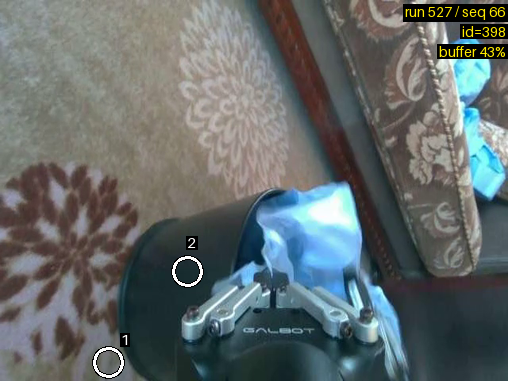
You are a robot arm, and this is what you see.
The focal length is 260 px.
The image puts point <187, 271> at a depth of 13 inches.
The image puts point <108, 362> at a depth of 16 inches.
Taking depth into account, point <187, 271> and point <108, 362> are 8 inches apart.
